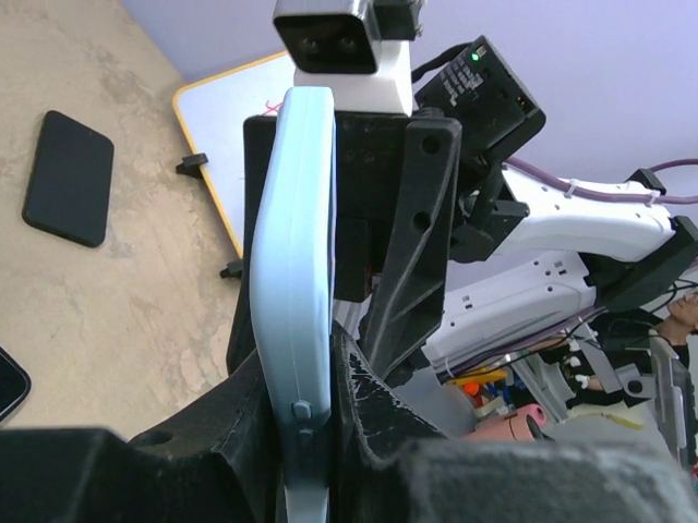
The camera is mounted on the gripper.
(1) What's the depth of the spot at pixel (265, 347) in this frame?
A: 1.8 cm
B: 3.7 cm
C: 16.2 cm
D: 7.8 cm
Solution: D: 7.8 cm
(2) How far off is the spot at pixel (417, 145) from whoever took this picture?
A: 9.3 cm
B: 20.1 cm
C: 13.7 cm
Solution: B: 20.1 cm
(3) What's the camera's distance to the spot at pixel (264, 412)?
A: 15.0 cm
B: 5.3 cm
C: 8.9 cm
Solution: C: 8.9 cm
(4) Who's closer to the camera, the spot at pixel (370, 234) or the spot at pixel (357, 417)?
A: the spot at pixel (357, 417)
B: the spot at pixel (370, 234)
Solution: A: the spot at pixel (357, 417)
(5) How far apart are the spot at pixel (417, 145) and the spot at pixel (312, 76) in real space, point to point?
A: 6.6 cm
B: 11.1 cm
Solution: A: 6.6 cm
